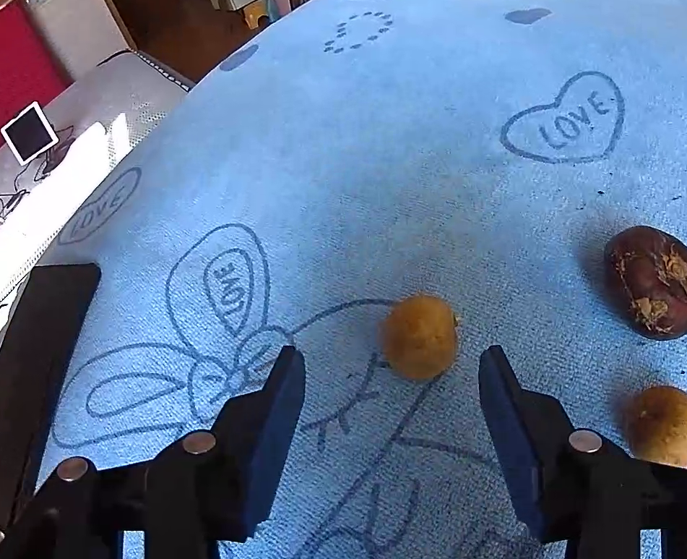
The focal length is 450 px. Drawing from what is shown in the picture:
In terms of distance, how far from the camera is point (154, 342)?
197mm

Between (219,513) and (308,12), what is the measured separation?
1.331 ft

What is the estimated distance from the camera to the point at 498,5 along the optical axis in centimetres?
27.6

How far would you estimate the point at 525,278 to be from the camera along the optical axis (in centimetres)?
15.8

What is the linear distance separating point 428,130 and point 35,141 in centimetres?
154.7

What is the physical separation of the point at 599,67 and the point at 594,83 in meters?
0.019

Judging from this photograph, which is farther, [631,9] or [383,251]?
[631,9]

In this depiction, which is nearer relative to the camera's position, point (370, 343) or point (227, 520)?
point (227, 520)

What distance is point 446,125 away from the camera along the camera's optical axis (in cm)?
21.8

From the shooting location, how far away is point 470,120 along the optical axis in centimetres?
21.4

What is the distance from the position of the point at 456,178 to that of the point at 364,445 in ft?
0.408

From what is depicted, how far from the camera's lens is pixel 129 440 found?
171 mm

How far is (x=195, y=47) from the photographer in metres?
2.694

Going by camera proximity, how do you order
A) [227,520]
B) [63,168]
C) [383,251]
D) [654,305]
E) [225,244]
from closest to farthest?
[227,520] → [654,305] → [383,251] → [225,244] → [63,168]

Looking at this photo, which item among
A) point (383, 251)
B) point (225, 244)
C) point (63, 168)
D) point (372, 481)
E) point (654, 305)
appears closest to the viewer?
point (654, 305)

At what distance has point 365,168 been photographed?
219 mm

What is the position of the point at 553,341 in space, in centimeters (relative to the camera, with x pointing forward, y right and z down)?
(14.1, 7.2, 2.3)

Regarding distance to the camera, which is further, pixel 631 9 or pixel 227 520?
pixel 631 9

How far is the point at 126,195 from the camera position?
0.907 ft

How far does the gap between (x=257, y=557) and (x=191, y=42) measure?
11.211ft

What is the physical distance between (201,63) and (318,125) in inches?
104.59

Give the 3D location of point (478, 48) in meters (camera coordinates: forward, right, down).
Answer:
(0.249, 0.085, -0.148)

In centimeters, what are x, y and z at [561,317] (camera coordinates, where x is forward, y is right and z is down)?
(14.4, 7.7, 1.5)
